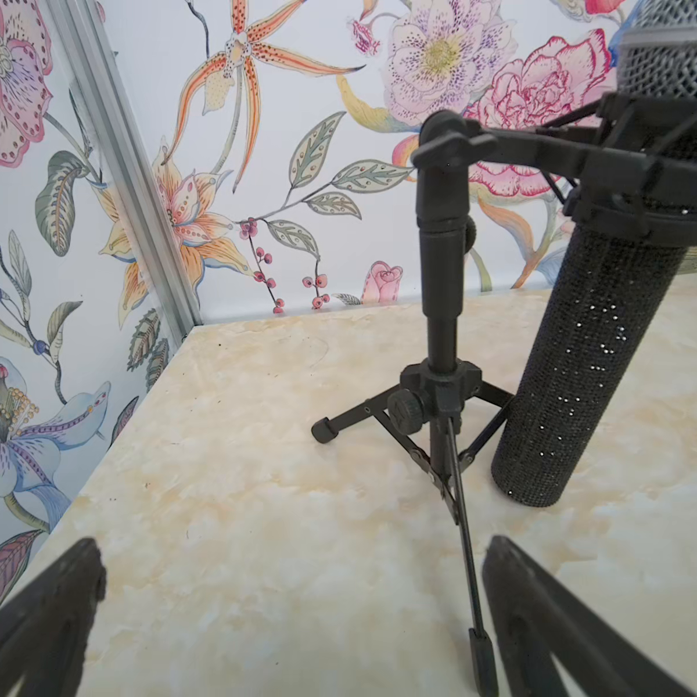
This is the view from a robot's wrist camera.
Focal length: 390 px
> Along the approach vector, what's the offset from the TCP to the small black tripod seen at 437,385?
~10.3 cm
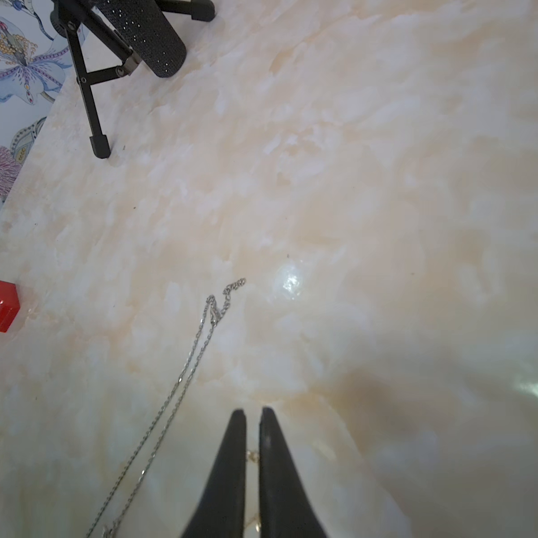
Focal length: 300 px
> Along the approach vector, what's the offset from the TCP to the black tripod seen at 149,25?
~24.7 cm
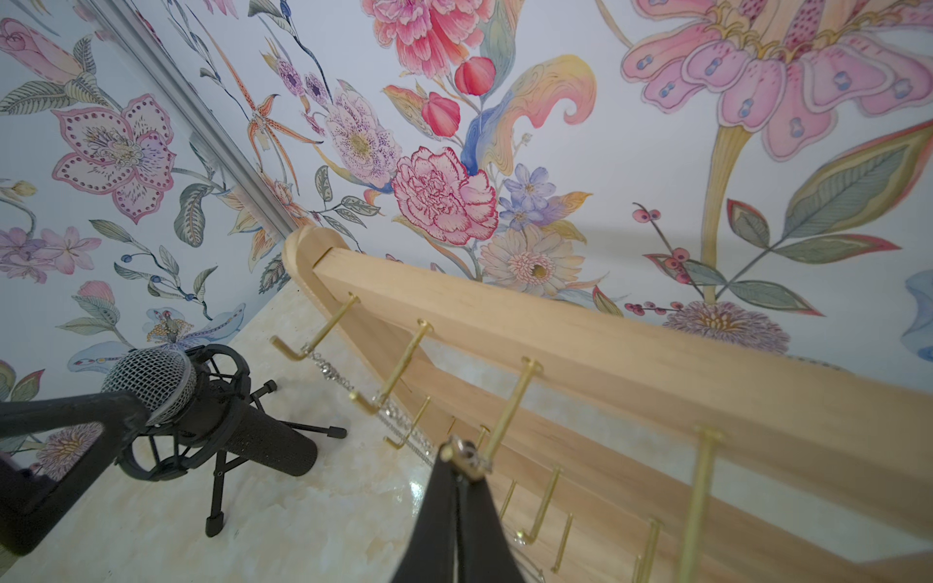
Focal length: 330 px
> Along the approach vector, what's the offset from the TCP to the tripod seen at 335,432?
~20.9 cm
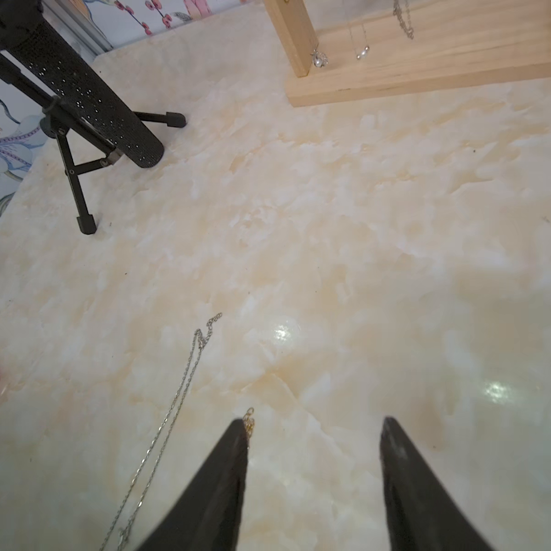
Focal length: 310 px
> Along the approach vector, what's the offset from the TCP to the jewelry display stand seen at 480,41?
~21.4 cm
